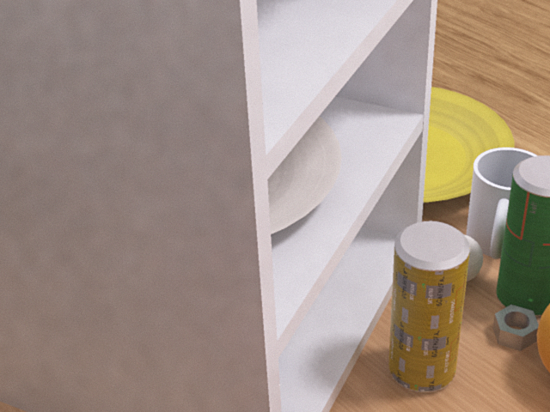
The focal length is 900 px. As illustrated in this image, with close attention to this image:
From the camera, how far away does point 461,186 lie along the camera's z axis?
0.883m

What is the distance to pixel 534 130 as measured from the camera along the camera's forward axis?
7.302ft

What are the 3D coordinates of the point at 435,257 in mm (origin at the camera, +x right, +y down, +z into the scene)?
(111, 35, 621)

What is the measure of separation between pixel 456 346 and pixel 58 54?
0.377m

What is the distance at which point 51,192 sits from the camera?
1.738ft

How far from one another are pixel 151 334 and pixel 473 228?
36.8 cm

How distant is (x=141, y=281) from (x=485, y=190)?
364 mm

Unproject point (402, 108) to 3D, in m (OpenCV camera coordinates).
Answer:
(0.105, -0.080, 0.742)

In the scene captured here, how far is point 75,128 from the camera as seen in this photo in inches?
19.23

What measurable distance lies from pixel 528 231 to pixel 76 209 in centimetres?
35.9

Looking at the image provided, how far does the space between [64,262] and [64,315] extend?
0.051m

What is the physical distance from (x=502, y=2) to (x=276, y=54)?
243.0cm

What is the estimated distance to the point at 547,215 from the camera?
0.686m

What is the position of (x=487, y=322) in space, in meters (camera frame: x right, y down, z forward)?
(0.179, 0.098, 0.755)

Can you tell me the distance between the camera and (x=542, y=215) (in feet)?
2.255

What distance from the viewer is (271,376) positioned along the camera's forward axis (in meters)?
0.548

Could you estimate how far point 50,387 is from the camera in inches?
26.14

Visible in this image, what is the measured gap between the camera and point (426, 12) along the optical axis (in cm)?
68.3
